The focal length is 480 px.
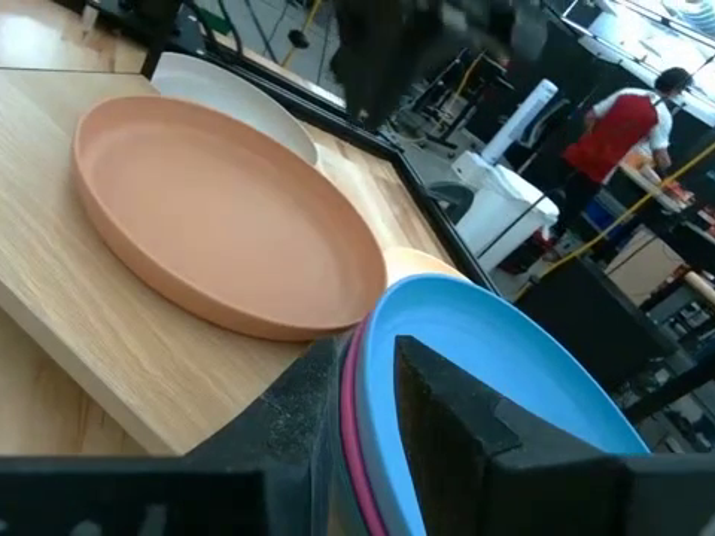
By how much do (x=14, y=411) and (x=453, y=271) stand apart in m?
0.412

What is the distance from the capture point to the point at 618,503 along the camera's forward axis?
0.128ft

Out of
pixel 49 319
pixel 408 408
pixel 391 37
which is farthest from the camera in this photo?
pixel 391 37

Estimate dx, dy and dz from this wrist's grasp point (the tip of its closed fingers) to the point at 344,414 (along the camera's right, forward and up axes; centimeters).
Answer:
(-0.7, 5.1, -3.0)

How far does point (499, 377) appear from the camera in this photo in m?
0.268

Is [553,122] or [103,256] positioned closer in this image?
[103,256]

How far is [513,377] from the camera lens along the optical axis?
27.3 cm

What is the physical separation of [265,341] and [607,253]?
3.477 m

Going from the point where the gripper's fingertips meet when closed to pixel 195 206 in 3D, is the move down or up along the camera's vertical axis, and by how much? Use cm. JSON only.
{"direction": "up", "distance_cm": 5.4}

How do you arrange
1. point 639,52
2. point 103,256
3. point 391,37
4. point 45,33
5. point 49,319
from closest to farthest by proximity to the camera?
point 49,319 < point 103,256 < point 391,37 < point 45,33 < point 639,52

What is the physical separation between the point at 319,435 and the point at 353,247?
240 millimetres

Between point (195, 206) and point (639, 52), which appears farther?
point (639, 52)

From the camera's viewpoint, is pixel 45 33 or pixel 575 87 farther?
pixel 575 87

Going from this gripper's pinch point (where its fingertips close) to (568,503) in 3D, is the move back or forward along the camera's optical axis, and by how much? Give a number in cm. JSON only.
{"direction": "back", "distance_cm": 6.4}

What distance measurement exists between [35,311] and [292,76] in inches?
23.60

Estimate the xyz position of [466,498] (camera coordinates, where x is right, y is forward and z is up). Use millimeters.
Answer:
(15, 68, -32)

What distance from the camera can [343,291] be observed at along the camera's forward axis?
278mm

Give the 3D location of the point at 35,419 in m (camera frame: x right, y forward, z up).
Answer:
(-0.126, 0.177, -0.059)

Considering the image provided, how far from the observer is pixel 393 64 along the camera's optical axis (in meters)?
0.289

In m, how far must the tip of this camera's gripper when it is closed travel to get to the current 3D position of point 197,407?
0.096

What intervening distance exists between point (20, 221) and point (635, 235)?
3504mm

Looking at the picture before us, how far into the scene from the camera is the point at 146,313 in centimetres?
19.0

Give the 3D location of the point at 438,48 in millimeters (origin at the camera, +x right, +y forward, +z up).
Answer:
(48, 290, 131)

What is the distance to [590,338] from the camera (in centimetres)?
213.7

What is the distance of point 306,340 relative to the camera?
0.233 m

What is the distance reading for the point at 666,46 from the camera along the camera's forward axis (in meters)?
3.973

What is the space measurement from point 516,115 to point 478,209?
1820 mm
